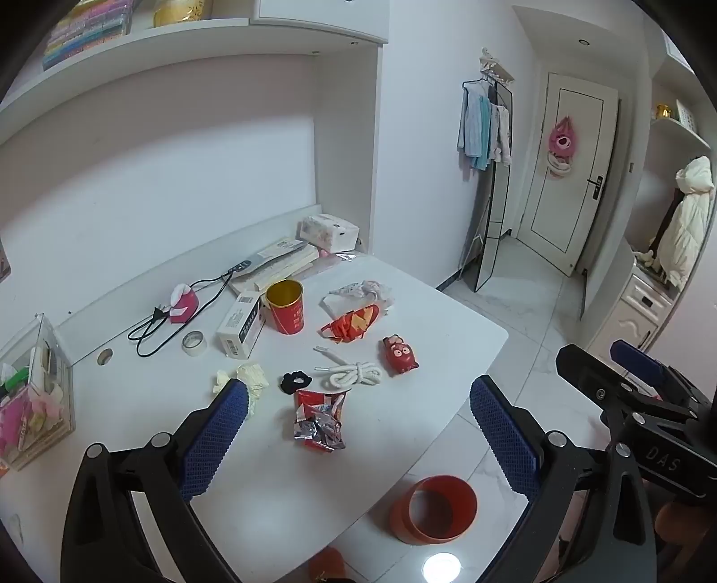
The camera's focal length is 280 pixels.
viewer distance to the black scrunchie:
16.2 in
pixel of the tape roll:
[194, 344]
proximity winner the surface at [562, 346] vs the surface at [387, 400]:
the surface at [387, 400]
